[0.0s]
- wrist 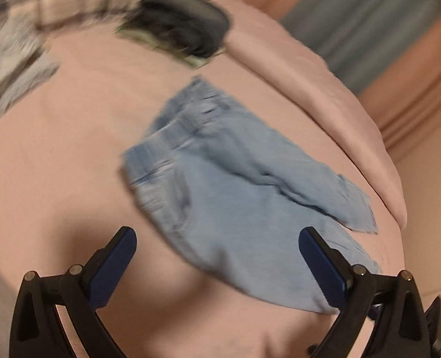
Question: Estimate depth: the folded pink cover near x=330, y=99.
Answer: 529 mm

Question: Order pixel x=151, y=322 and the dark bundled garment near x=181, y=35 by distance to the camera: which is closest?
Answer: pixel x=151, y=322

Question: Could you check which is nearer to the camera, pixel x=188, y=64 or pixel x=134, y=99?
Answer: pixel x=134, y=99

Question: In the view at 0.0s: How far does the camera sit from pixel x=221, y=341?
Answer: 155 mm

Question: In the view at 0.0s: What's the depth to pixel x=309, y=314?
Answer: 219 mm

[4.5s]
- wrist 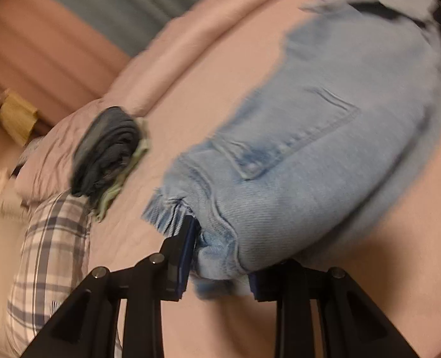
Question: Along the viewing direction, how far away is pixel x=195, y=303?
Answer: 136 mm

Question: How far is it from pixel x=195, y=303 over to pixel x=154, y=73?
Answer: 505 mm

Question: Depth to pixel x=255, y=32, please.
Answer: 320 mm

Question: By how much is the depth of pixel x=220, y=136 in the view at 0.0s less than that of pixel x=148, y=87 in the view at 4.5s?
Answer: 202 mm

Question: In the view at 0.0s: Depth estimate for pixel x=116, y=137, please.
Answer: 204 mm

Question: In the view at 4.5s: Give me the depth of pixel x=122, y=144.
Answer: 328 mm

